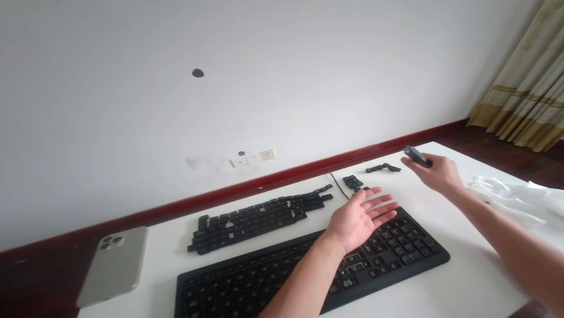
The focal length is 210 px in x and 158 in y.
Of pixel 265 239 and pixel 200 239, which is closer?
pixel 265 239

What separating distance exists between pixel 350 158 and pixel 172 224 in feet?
4.652

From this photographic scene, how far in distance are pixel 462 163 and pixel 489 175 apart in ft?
0.245

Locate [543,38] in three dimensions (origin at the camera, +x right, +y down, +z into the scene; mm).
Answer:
(1828, -1129, 1274)

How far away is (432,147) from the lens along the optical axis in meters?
0.593

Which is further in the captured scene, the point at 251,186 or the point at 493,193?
the point at 251,186

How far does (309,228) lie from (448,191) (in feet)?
0.908

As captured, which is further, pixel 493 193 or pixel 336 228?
pixel 493 193

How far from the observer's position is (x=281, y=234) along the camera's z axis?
0.401 metres

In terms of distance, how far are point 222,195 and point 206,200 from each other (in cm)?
9.9

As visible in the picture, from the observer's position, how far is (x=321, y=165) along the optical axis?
1533mm

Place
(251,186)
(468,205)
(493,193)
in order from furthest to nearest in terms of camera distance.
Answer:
(251,186) > (493,193) > (468,205)

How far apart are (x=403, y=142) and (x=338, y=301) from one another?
201.4cm

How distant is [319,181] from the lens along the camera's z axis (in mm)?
533

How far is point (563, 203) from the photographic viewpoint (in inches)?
12.10

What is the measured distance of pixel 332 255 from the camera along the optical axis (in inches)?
11.43

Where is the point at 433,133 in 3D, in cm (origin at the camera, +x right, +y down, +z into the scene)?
(153.0, -34.8, 195.1)

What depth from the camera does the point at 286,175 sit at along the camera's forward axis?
1398mm

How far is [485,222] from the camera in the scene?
27.3 cm

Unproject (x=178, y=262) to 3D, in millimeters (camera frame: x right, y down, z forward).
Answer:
(-181, 245, 401)

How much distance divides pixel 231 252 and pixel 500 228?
0.447 meters

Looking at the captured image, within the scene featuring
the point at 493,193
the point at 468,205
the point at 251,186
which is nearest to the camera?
the point at 468,205

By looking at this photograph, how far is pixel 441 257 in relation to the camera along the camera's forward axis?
28.9cm
